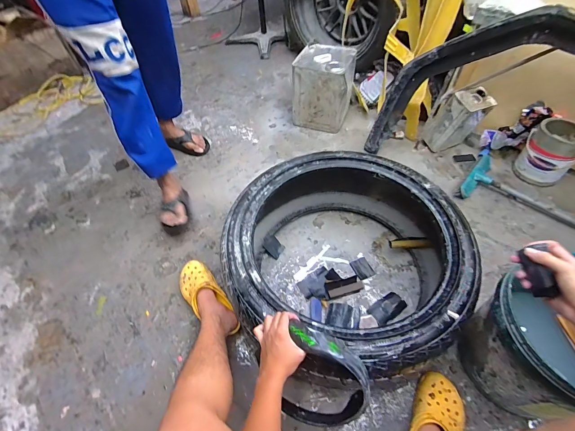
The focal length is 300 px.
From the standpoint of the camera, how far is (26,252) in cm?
111.4

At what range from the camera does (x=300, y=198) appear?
4.035 ft

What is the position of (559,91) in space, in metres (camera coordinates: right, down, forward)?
(1.056, -0.483, 1.180)

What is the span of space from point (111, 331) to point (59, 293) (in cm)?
25.4

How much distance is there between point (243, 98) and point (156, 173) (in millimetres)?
847

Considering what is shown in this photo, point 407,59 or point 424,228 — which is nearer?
point 424,228

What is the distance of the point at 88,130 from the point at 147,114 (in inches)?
32.62

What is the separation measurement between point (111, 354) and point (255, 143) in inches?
39.20

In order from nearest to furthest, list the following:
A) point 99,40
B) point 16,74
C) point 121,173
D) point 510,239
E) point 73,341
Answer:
point 99,40
point 73,341
point 510,239
point 121,173
point 16,74

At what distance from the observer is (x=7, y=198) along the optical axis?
130.0 centimetres

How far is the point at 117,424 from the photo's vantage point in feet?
2.52

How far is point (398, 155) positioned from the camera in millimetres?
1341

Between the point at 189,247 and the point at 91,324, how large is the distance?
14.52 inches

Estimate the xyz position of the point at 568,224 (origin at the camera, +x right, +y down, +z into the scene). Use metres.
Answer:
(0.988, 0.032, 1.069)

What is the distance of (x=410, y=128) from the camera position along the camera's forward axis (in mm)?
1374

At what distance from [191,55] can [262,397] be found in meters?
2.14

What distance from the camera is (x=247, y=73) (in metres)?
1.87

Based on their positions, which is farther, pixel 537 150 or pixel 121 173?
pixel 121 173

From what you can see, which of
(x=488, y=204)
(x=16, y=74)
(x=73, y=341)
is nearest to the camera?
(x=73, y=341)

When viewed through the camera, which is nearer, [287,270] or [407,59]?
[287,270]

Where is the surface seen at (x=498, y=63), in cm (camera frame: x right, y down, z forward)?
(83.0, -59.5, 119.2)

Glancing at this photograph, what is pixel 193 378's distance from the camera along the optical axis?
58.9 centimetres

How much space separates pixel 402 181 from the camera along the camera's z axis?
3.050 feet
